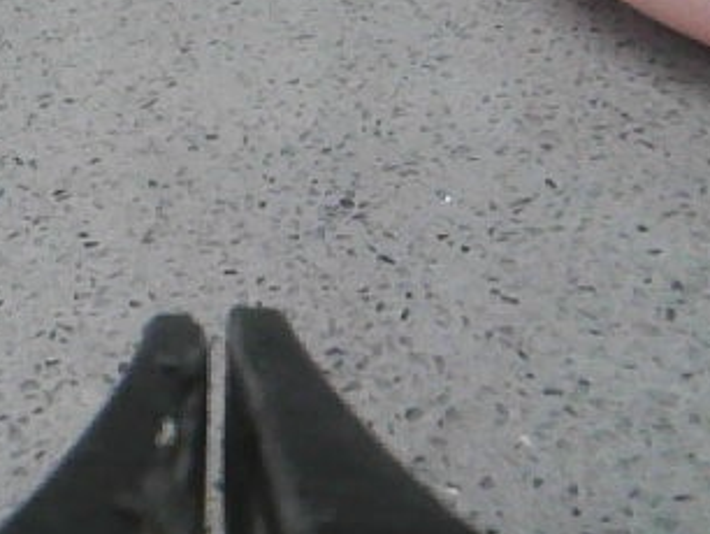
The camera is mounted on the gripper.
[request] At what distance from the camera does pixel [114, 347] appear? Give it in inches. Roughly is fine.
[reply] roughly 7 inches
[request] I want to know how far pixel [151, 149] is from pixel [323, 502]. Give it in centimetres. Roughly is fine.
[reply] roughly 16 centimetres
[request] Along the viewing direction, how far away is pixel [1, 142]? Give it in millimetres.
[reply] roughly 225 millimetres
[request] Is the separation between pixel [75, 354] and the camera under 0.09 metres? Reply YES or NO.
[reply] NO
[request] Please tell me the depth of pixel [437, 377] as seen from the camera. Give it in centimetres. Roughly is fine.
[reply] roughly 18 centimetres
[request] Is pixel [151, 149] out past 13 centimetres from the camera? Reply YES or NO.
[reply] YES
